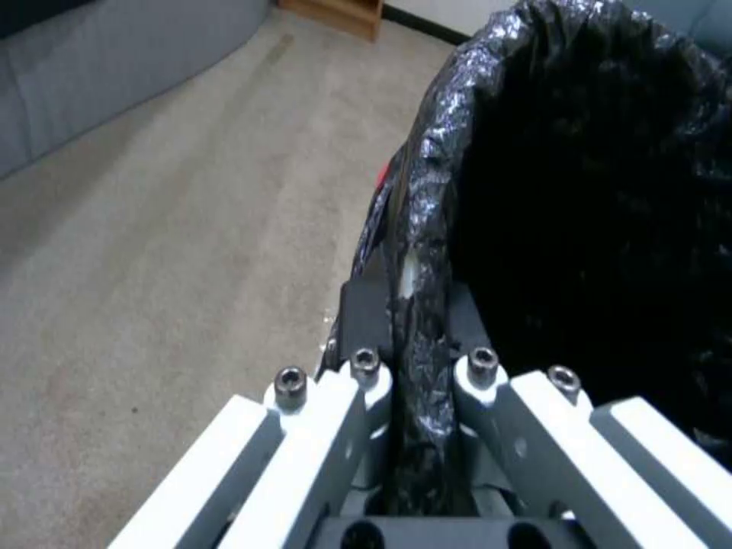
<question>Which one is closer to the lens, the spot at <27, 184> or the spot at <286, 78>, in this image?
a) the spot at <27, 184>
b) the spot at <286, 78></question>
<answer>a</answer>
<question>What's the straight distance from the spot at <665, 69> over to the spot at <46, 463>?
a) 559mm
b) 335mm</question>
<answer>a</answer>
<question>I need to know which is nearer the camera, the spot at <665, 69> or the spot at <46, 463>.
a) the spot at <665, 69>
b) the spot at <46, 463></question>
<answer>a</answer>
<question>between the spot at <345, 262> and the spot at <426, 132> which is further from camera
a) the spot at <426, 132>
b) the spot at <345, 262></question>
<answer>b</answer>
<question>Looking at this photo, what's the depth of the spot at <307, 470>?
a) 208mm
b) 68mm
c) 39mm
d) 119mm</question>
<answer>b</answer>
